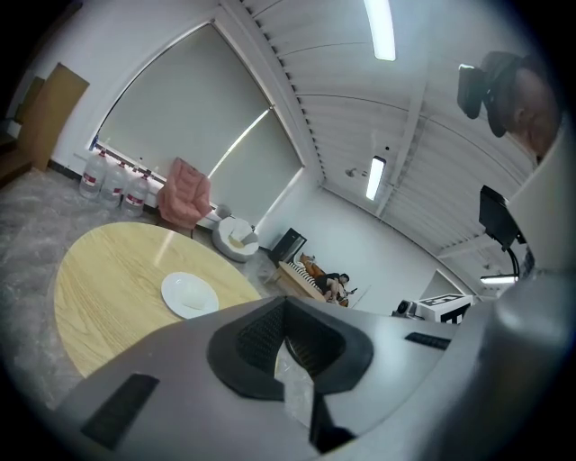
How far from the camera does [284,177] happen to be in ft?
10.200

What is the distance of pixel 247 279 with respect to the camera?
194.3cm

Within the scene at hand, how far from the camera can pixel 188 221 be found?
1.428m

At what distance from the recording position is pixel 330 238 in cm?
343.7

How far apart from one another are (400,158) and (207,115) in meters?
2.756

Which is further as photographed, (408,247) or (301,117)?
(408,247)

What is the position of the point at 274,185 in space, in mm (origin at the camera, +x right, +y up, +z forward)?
(-258, 1092, 3006)

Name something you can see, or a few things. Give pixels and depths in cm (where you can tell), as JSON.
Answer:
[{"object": "table", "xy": [98, 279]}, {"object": "plate", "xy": [189, 294], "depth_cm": 27.7}]

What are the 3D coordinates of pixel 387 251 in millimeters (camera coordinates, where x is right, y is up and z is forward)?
(2481, -464, 2829)

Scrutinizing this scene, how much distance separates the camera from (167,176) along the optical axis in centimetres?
127.6

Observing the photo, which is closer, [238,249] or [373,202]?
[238,249]

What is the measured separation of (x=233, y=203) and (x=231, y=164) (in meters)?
0.757

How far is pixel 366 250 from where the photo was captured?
302.7 cm

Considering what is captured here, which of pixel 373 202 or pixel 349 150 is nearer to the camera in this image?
pixel 349 150

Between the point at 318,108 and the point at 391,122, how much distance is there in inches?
46.77

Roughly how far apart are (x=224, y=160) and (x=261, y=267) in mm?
2096

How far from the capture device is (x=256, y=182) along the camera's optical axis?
265.3cm

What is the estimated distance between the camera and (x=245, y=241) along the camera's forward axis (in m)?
2.508
